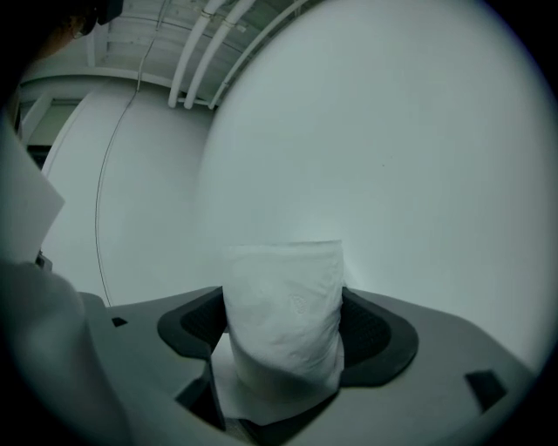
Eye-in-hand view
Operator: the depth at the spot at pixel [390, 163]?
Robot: Its depth is about 88 mm.
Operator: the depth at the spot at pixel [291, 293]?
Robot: Its depth is about 63 mm.
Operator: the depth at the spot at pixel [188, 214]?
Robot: Its depth is about 931 mm.
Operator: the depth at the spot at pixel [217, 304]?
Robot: Its depth is about 67 mm.
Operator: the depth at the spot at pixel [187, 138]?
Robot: Its depth is about 992 mm.
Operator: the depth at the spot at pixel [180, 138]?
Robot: Its depth is about 951 mm.
